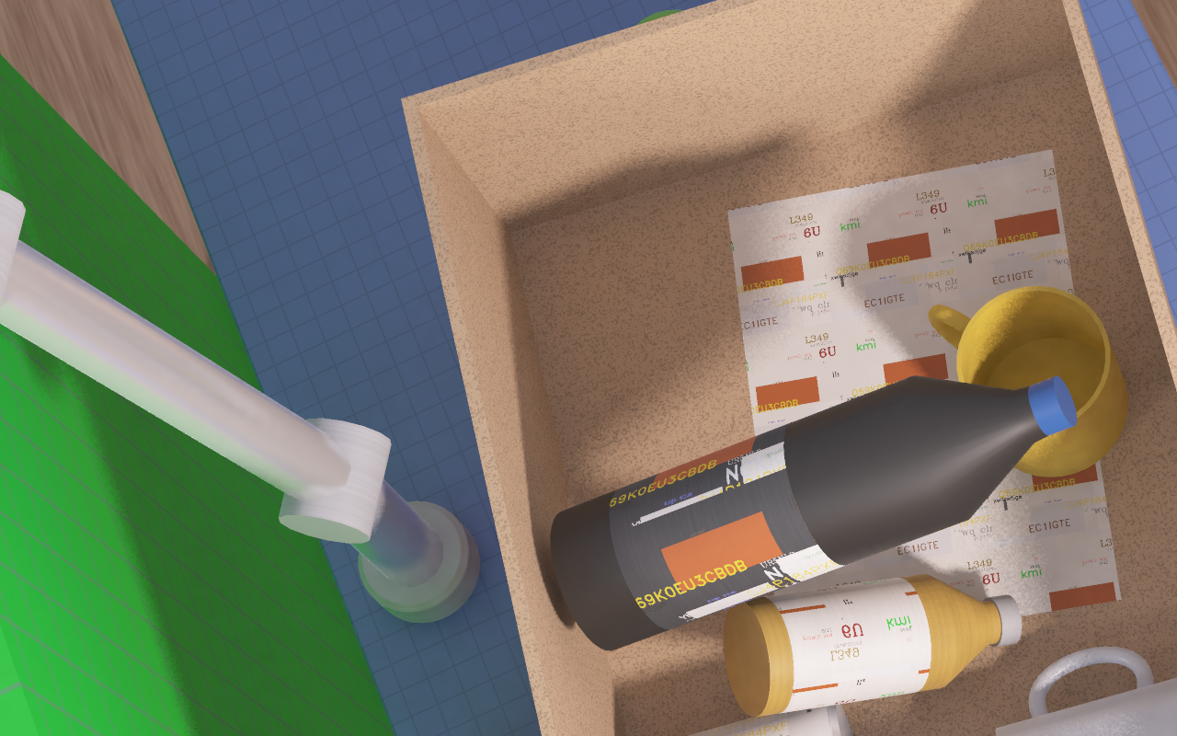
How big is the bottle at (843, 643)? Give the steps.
True size ~ 18.1 cm
Edges: (725, 662), (1020, 616)
Size in pixels = sqrt((1020 - 725)**2 + (662 - 616)**2) = 299 px
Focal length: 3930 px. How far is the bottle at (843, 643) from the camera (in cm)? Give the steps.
Depth = focal length * true size / size in pixels = 3930 * 18.1 / 299 = 237.9 cm
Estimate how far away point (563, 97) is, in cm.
237.7
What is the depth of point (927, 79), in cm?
246.5
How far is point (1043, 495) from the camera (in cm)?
240.1
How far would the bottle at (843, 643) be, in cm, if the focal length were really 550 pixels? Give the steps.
Depth = focal length * true size / size in pixels = 550 * 18.1 / 299 = 33.3 cm
